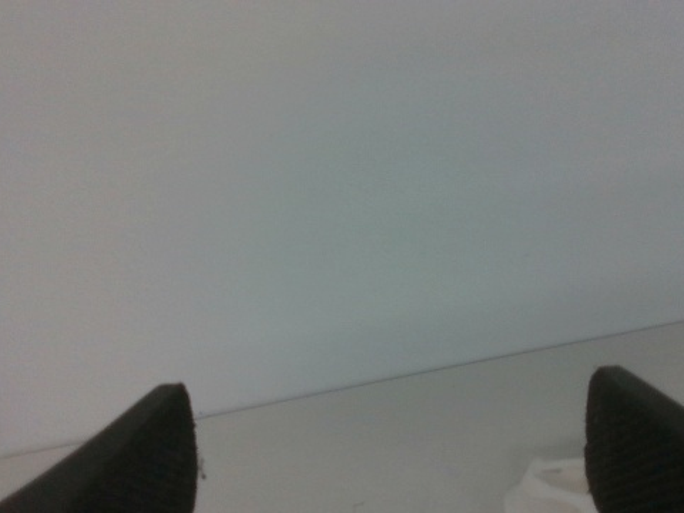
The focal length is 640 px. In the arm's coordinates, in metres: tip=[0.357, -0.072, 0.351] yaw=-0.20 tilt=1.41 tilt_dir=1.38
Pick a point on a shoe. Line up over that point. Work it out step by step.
Shoe: at (545, 490)
Where the gripper would land: below the image
Offset right in the image ≈ 0.099 m
Offset up in the image ≈ 0.227 m
Image right, in the arm's axes = (cos(yaw), sin(yaw)) = (cos(-0.20), sin(-0.20)) = (0.980, -0.199)
Image up, in the arm's axes = (-sin(yaw), cos(yaw)) = (0.199, 0.980)
Move = offset right · image right + offset up · image up = 0.099 · (0.980, -0.199) + 0.227 · (0.199, 0.980) = (0.142, 0.203) m
Target = tip + move = (0.357, -0.072) + (0.142, 0.203) = (0.499, 0.131) m
Length of the move = √(0.142² + 0.203²) = 0.248 m
Already lined up (within 0.02 m)? 0.248 ≥ 0.02, so no
